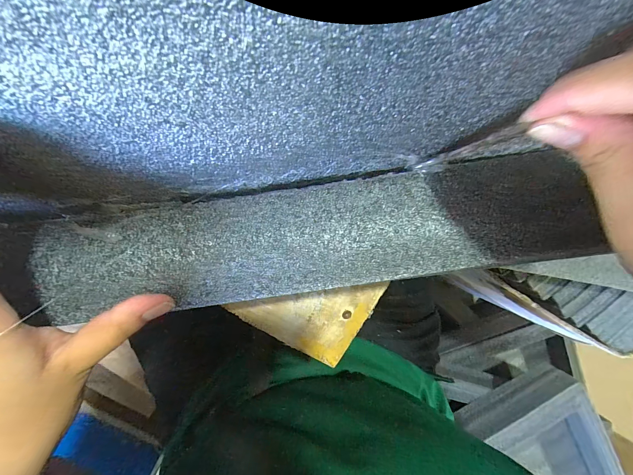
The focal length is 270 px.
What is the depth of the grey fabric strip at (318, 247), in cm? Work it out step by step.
Endpoints: (32, 273), (593, 200)
True size ≈ 36.0 cm
Apparent size = √((593 − 32)² + (273 − 200)²) = 566 px
Distance = focal length × true size / apparent size = 270 × 36.0 / 566 = 17.2 cm
